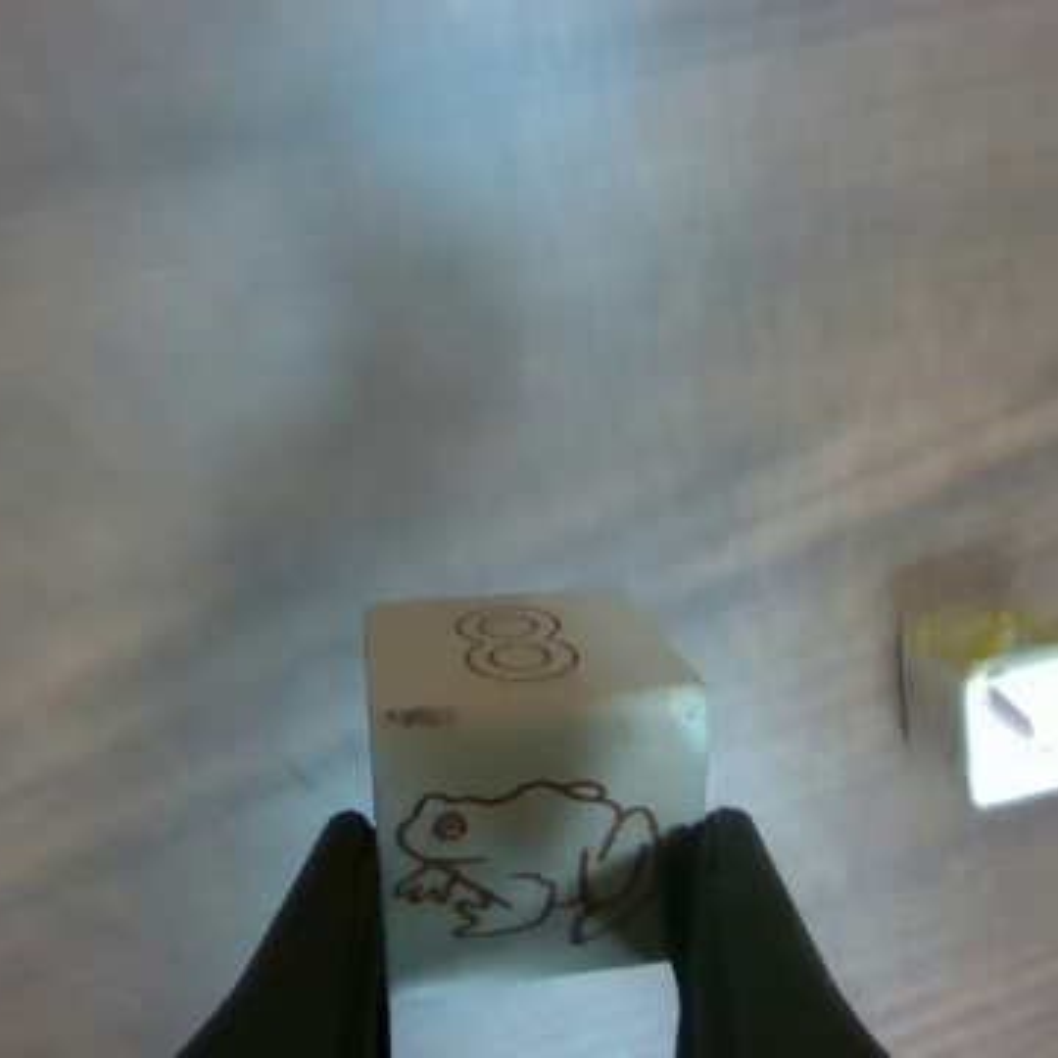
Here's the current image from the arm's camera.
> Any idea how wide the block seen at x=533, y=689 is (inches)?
1.2 in.
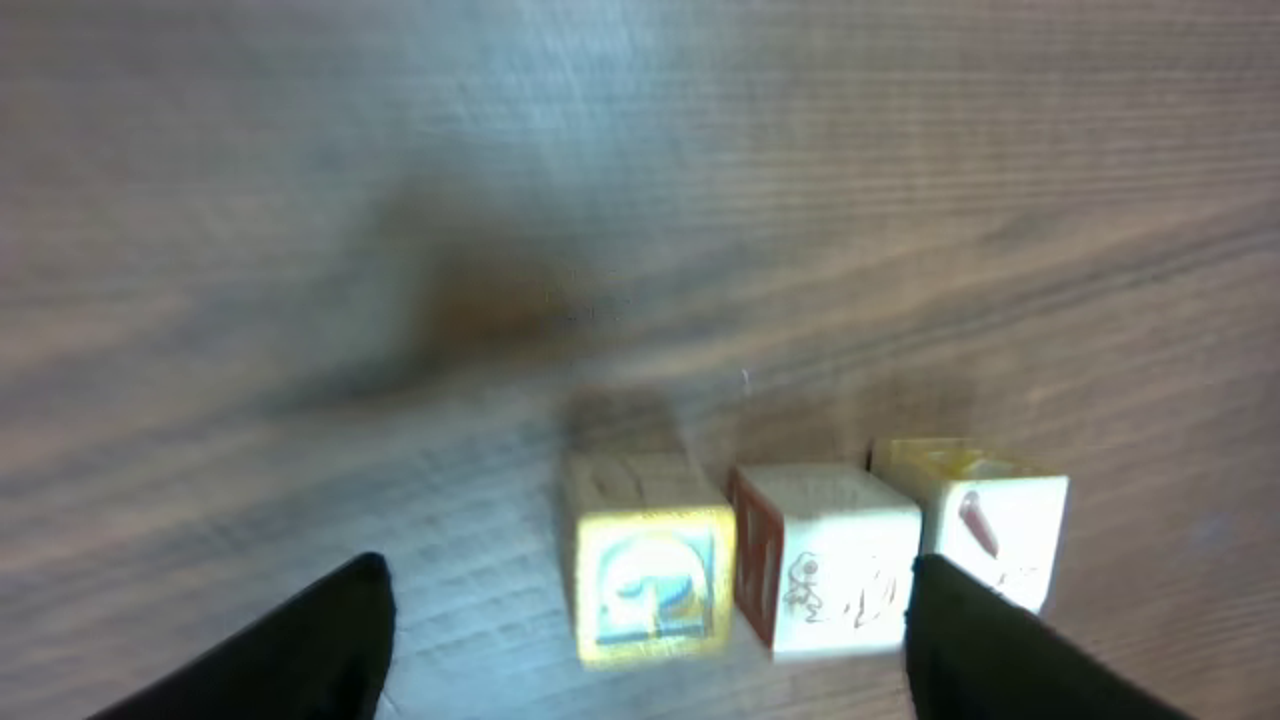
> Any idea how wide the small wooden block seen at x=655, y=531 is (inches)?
1.2 in.
